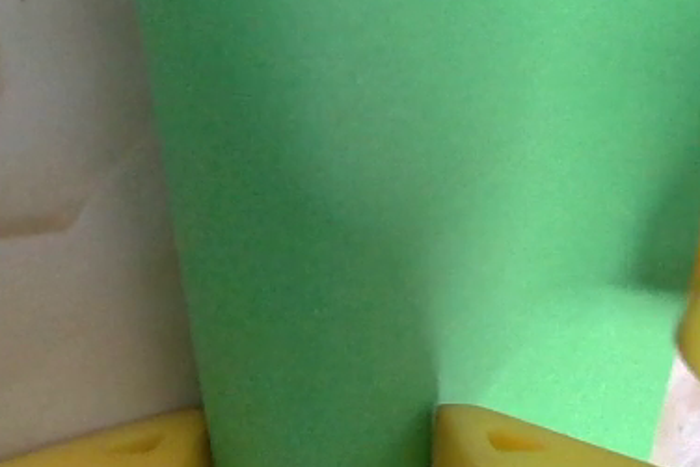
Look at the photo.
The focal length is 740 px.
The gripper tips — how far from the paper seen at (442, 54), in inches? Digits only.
2.0
